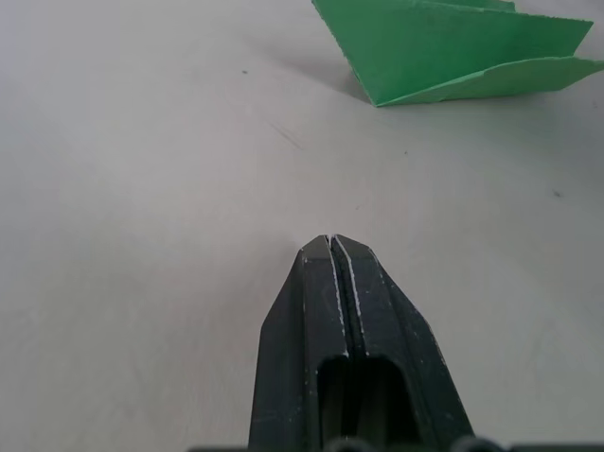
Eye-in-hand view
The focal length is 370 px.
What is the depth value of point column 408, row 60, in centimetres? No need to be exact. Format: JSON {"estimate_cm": 14}
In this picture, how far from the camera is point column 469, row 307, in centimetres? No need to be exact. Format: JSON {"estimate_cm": 11}
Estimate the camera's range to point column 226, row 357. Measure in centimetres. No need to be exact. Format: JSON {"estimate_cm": 9}
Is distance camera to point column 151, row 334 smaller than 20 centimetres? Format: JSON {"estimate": true}
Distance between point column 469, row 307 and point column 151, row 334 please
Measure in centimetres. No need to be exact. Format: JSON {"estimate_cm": 9}
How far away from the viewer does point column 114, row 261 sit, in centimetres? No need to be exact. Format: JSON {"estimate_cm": 10}
